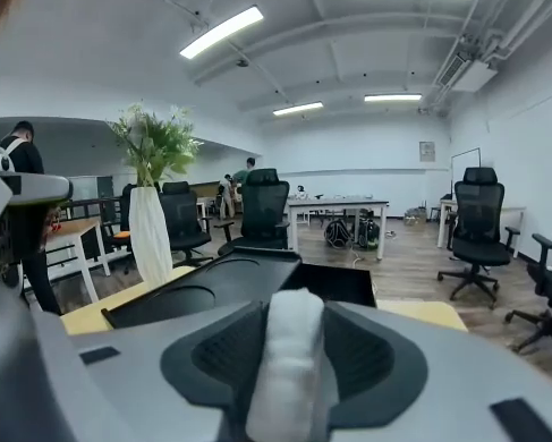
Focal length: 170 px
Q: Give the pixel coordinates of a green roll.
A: I can't answer that: there isn't a green roll in the photo.
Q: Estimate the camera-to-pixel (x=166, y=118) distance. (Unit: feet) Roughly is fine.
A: Estimated at 9 ft.
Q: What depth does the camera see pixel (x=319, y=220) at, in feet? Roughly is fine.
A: Around 15 ft.
